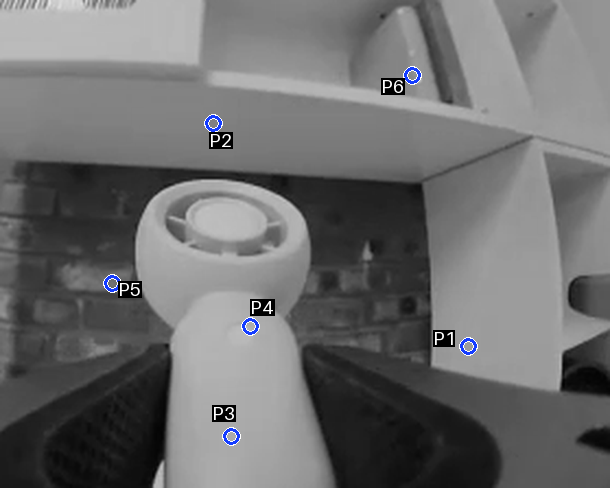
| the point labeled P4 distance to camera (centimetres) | 10.3 |
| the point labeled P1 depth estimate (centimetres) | 51.0 |
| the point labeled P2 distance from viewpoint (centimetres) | 32.1 |
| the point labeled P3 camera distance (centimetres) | 8.2 |
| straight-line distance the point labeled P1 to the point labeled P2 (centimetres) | 49.0 |
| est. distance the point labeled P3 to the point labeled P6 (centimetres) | 49.7 |
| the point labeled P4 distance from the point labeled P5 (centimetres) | 48.1 |
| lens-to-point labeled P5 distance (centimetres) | 48.4 |
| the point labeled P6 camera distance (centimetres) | 44.4 |
